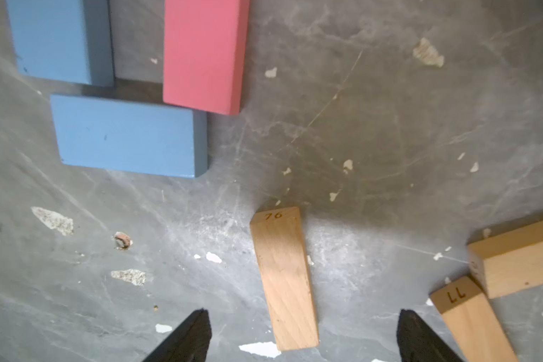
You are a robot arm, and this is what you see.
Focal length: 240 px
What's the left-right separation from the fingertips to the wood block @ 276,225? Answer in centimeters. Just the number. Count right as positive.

-1.2

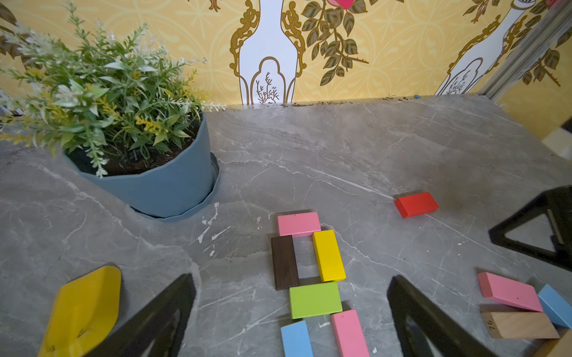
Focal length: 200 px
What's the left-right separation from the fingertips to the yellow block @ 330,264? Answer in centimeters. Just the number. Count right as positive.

5.6

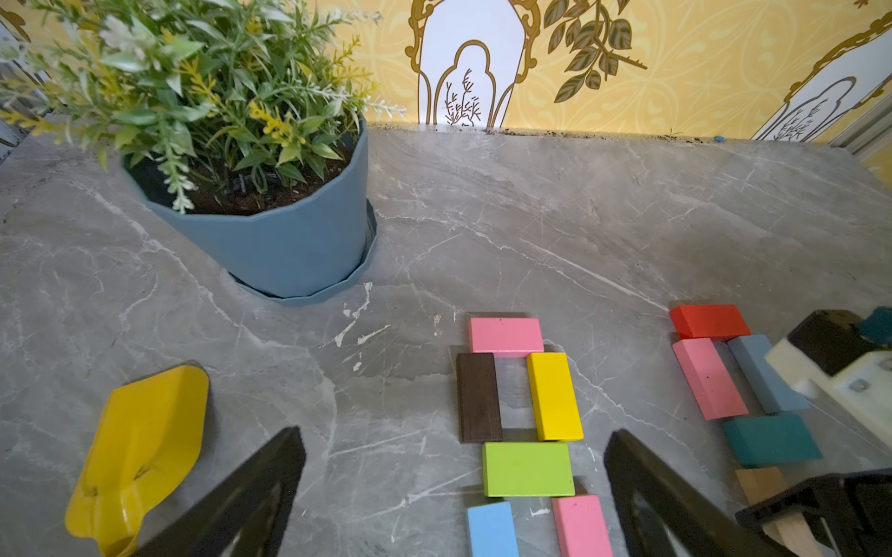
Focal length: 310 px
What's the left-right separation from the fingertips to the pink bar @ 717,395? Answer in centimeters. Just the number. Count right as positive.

21.9

